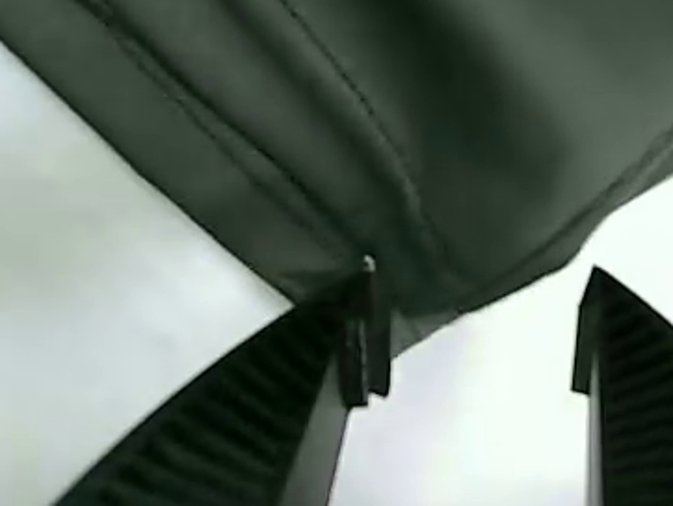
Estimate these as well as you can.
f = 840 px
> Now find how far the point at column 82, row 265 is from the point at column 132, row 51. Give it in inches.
1.7 in.
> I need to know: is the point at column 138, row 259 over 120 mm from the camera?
Yes.
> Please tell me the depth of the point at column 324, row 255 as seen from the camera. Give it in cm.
15.1 cm.
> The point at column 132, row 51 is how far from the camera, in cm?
13.2 cm.
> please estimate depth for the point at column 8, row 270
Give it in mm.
158 mm.
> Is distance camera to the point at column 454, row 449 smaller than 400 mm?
Yes.
